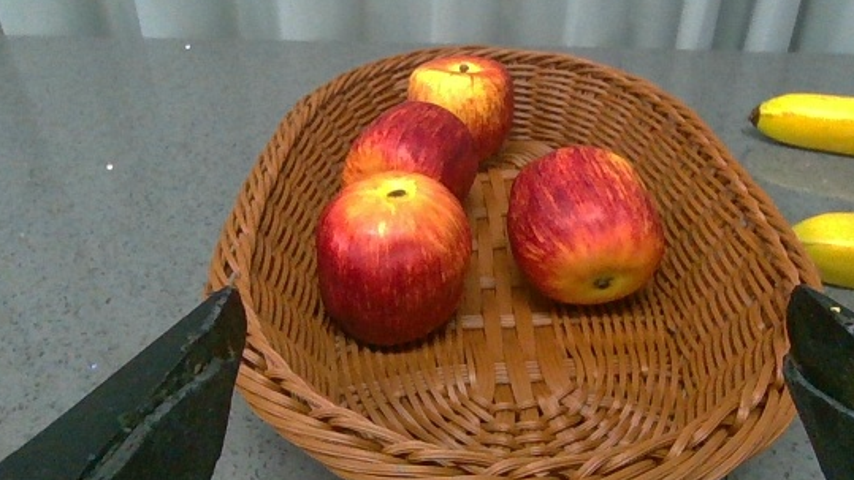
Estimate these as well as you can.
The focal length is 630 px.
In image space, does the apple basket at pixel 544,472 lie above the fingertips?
no
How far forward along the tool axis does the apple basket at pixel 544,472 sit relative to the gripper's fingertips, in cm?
about 2.6 centimetres
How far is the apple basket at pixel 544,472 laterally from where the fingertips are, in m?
0.017 metres to the right
